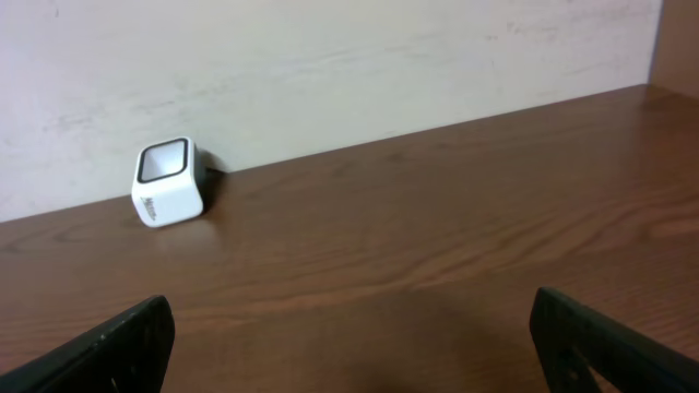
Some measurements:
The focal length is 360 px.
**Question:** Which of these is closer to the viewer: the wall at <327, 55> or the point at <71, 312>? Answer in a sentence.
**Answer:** The closer one is the point at <71, 312>.

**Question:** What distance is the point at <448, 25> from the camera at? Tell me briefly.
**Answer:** Roughly 51.1 cm from the viewpoint.

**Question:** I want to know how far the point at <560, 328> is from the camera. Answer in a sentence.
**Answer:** The depth is 7.9 cm.

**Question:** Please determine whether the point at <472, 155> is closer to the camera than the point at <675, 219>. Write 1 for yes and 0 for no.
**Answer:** 0

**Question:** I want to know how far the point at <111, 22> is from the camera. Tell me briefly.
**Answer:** Roughly 47.8 cm.

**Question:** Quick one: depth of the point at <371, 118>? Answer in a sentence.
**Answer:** Its depth is about 57.0 cm.

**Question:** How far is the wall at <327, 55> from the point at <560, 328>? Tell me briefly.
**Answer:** Somewhere around 50.4 cm.

